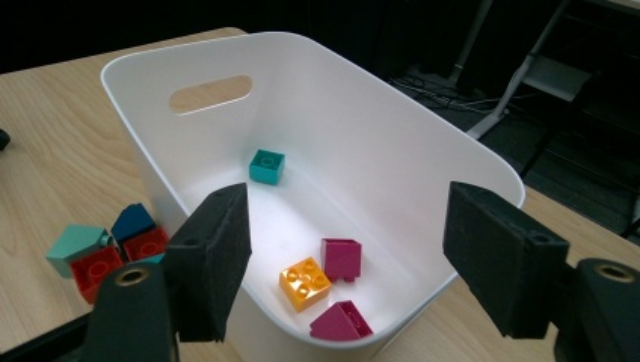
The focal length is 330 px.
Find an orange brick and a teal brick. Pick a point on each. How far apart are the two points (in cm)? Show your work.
Orange brick: at (307, 285), depth ≈ 26.2 cm
Teal brick: at (267, 168), depth ≈ 35.1 cm
Offset in the image plane ≈ 10.7 cm
Depth offset = 35.1 - 26.2 = 8.9 cm
Straight-line distance = √(offset in the image plane² + depth offset²) = √(10.7² + 8.9²) = 13.9 cm
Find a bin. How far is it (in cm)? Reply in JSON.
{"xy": [355, 113], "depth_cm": 30.0}
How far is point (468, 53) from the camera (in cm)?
213.7
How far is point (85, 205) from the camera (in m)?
0.32
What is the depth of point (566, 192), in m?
1.56
